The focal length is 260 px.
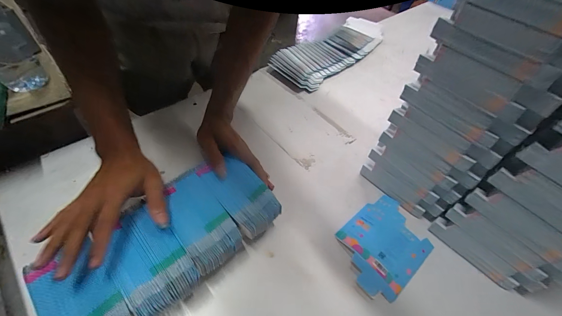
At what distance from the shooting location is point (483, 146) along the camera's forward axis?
1.092 feet

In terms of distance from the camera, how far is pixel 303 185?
0.494m

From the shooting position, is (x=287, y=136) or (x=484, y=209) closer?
(x=484, y=209)

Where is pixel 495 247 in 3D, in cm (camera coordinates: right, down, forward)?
(30.2, 12.6, 37.1)

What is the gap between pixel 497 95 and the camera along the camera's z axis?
0.291 metres

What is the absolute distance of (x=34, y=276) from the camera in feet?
0.989

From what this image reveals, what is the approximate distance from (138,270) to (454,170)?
437mm

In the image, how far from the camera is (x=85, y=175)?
46.7 cm

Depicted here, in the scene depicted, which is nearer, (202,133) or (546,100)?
(546,100)

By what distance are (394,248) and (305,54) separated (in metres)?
0.548

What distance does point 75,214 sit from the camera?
0.316 metres

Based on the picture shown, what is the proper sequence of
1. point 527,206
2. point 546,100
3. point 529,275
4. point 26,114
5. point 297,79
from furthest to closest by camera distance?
point 297,79
point 26,114
point 529,275
point 527,206
point 546,100

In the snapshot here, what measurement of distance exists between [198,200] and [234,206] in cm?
5.6

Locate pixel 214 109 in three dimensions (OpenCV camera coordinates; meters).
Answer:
(-0.117, -0.087, 0.466)

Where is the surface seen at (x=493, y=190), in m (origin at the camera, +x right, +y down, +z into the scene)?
(0.279, 0.042, 0.345)

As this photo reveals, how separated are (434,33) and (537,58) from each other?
10.1cm

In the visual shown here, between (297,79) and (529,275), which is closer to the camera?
(529,275)

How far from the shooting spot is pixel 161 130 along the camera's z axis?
0.571m

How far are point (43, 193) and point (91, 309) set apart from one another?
250 mm

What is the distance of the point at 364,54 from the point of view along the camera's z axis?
79.4 cm

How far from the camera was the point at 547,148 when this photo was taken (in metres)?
0.288

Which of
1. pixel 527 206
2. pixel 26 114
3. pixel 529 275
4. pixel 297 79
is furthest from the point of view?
pixel 297 79

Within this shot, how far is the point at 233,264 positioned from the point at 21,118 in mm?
412
